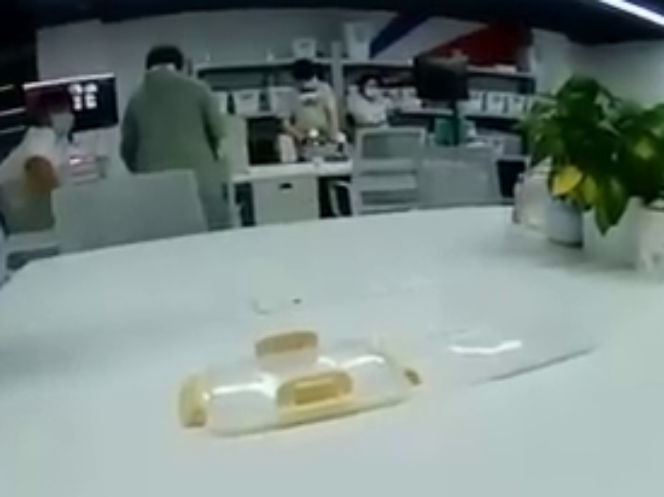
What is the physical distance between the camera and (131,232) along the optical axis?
1.440 meters

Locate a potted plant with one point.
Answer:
[616,177]

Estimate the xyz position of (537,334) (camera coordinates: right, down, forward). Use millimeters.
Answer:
(231, 90, 534)

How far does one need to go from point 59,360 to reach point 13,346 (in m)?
0.113

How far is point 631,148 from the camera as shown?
72.5cm

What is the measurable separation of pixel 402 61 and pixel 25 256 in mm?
5435

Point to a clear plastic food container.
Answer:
(295,387)

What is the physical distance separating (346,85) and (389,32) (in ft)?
3.632

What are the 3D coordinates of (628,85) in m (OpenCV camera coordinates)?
(4.149, -2.439, 6.068)

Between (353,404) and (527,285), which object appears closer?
(353,404)

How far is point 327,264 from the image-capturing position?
2.852 feet

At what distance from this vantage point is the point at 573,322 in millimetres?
565

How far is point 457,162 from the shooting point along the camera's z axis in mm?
3283

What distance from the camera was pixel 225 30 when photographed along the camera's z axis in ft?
18.692

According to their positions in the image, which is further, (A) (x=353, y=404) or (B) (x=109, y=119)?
(B) (x=109, y=119)

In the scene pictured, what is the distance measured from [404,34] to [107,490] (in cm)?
691.4

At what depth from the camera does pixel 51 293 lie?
2.628ft

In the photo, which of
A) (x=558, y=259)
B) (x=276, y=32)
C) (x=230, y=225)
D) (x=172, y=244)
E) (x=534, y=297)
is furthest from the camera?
(x=276, y=32)

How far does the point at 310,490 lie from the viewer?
0.301 meters
